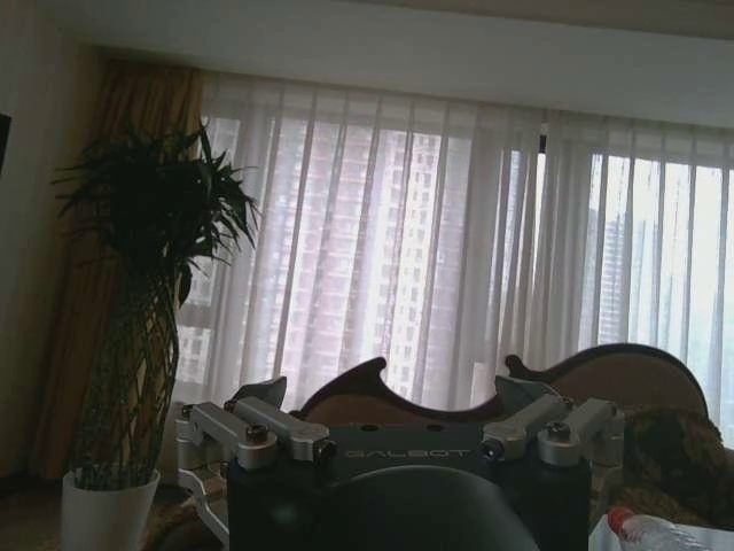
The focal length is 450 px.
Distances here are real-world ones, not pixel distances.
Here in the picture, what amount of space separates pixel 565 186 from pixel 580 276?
1.671ft

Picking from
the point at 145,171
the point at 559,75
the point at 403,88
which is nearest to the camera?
the point at 145,171

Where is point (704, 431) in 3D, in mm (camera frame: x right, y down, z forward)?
(1149, 521, 1541)

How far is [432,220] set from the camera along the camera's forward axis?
2493mm

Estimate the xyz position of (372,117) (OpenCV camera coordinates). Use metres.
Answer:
(0.019, -0.910, 2.557)

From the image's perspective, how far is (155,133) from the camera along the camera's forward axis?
236.7 cm

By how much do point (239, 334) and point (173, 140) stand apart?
109.1cm

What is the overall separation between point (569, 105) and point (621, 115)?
0.979 feet

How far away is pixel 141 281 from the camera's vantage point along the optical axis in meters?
1.74

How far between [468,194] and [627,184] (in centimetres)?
90.6

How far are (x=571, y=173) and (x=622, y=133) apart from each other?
1.237 feet

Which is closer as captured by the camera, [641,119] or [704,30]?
[704,30]

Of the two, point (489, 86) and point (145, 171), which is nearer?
point (145, 171)

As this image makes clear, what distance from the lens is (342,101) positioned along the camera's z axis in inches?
101.10

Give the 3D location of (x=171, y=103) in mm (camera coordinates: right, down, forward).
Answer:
(-1052, -934, 2409)

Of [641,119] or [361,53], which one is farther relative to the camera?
[641,119]

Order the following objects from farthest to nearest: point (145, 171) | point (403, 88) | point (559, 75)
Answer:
1. point (403, 88)
2. point (559, 75)
3. point (145, 171)

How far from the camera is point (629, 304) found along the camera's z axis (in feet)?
8.04

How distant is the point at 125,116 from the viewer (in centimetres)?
236.0

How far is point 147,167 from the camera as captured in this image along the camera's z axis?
1.62 metres

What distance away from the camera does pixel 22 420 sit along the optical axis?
2196mm

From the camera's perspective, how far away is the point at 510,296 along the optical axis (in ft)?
8.05

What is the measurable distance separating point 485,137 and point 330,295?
123.8 centimetres
